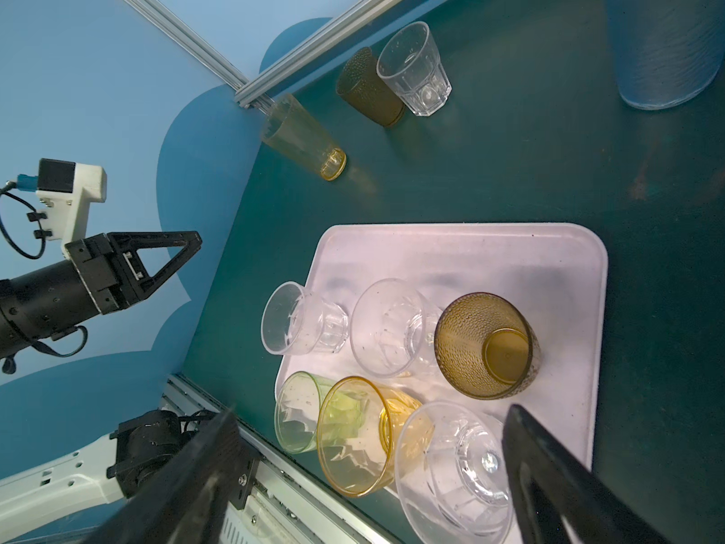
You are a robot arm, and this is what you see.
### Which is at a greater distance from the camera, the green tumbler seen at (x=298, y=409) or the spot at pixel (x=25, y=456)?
spot at pixel (x=25, y=456)

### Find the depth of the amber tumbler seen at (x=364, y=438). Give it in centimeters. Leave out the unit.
31.8

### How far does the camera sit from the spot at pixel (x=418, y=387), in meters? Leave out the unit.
0.341

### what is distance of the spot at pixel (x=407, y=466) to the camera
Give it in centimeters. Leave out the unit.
24.2

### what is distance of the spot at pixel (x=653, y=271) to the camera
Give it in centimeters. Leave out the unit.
24.2

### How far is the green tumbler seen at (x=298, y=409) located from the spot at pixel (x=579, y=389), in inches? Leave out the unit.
10.7

